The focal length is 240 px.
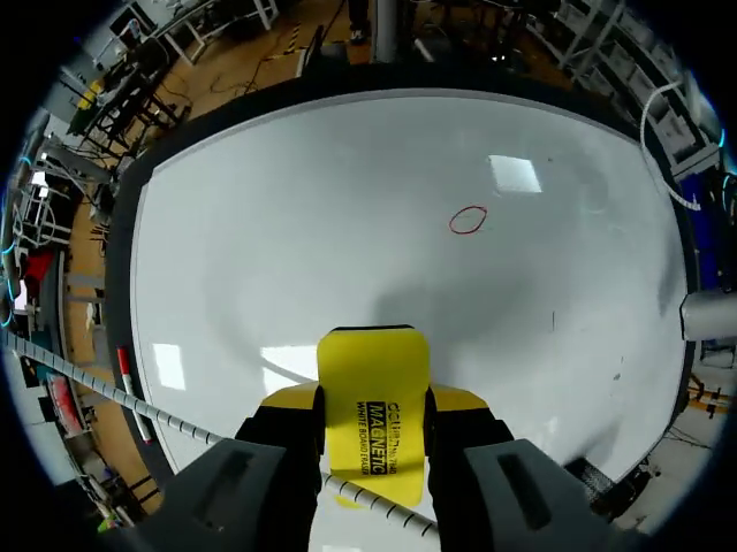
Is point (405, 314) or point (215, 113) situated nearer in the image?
point (405, 314)

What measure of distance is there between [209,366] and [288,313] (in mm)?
101

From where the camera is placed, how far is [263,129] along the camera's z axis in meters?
0.195

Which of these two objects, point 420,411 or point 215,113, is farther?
point 215,113

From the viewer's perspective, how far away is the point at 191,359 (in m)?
0.176

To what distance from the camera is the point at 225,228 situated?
0.186 meters

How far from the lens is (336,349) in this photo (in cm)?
9.7

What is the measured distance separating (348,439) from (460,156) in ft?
0.709

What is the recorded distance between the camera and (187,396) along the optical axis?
0.566 feet

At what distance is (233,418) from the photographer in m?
0.169

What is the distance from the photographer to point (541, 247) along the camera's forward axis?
6.70 inches

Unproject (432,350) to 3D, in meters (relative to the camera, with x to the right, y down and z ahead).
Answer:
(0.042, 0.050, 0.168)

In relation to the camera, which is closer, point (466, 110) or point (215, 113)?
point (466, 110)

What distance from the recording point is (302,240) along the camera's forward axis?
0.593 feet

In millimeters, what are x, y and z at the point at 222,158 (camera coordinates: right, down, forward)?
(-160, -130, 195)

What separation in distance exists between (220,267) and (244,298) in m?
0.039

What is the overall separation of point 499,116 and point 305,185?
0.206 metres
